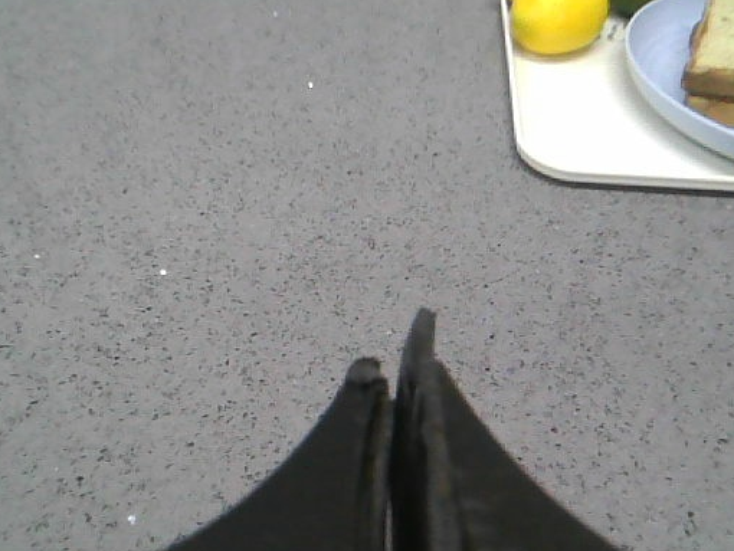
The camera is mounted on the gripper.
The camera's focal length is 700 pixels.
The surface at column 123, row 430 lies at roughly 30 centimetres from the camera.
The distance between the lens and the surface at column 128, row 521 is 28 centimetres.
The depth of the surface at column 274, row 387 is 32 centimetres.
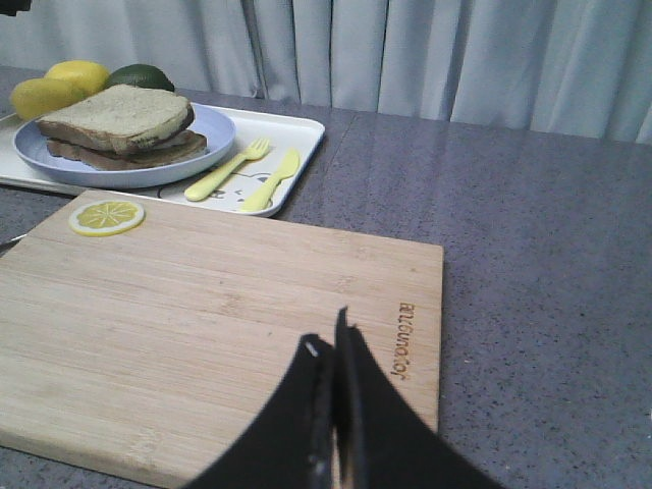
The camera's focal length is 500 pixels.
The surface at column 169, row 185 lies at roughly 52 centimetres from the camera.
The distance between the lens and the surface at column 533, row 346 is 35 centimetres.
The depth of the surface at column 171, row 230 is 42 centimetres.
